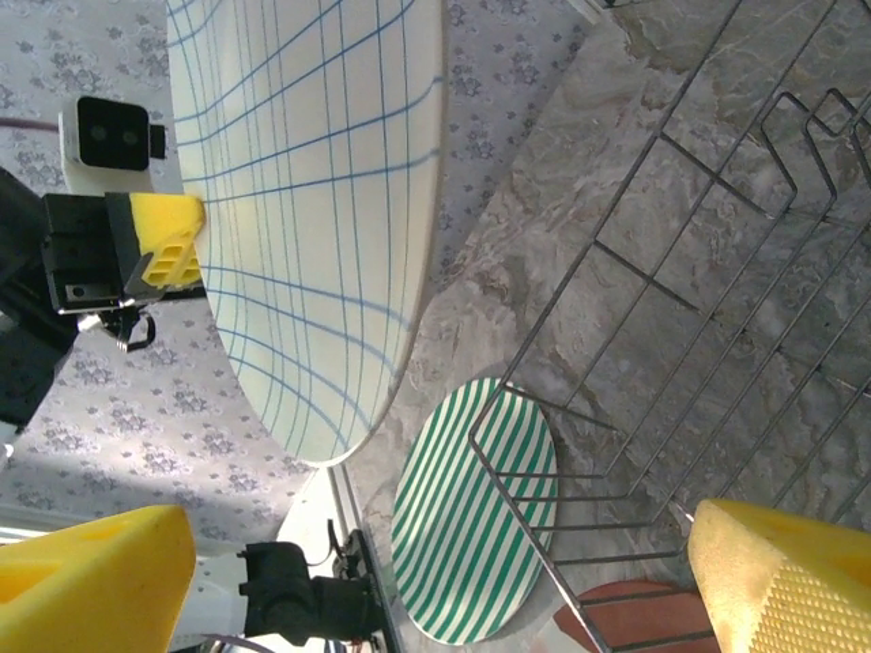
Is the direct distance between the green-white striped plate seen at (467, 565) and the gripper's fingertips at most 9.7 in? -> no
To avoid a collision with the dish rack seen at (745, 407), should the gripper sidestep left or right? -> left
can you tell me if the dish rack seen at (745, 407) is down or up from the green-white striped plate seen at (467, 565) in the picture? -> up
